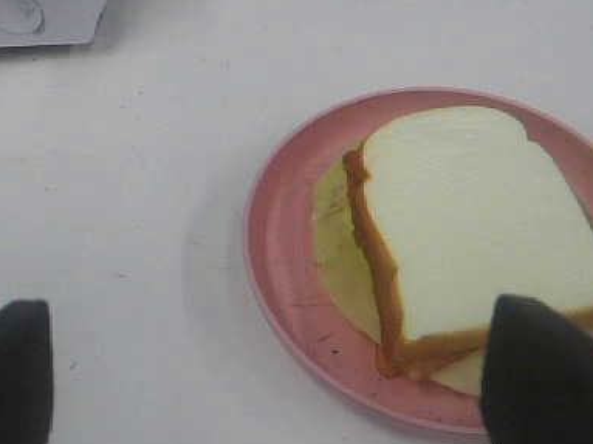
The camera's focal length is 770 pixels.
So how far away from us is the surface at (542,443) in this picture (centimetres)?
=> 10.5 centimetres.
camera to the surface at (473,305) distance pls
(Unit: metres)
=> 0.353 metres.
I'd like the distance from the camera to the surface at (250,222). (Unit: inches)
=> 16.2 inches.
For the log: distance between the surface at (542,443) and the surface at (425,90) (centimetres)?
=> 37.0 centimetres.
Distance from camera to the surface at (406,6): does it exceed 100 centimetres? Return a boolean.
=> False
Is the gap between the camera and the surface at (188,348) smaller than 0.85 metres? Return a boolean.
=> True
